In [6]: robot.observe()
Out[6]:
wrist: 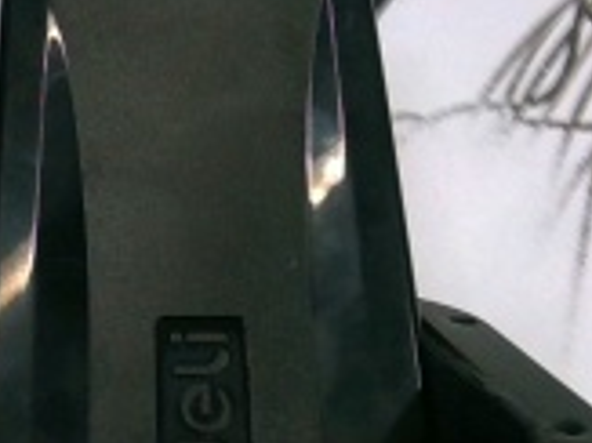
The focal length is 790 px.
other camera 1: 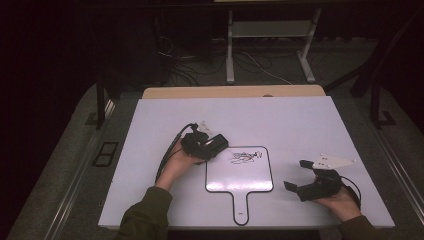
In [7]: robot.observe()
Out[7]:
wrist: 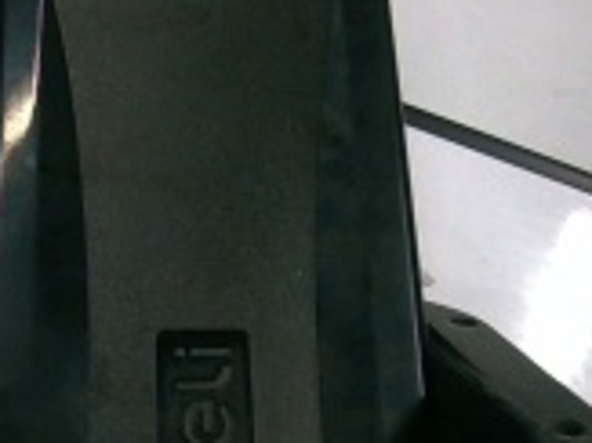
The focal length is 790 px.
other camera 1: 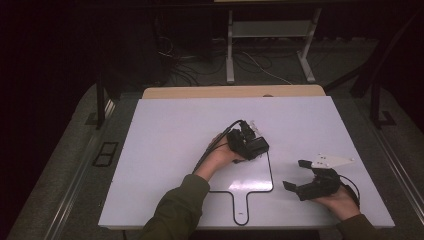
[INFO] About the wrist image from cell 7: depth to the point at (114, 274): 0.080 m.
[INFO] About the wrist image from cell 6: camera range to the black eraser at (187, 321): 0.080 m.
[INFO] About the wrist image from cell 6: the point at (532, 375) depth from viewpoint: 0.079 m.
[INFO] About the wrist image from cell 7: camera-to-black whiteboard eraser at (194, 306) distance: 0.081 m.
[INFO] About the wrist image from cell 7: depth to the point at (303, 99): 0.091 m.
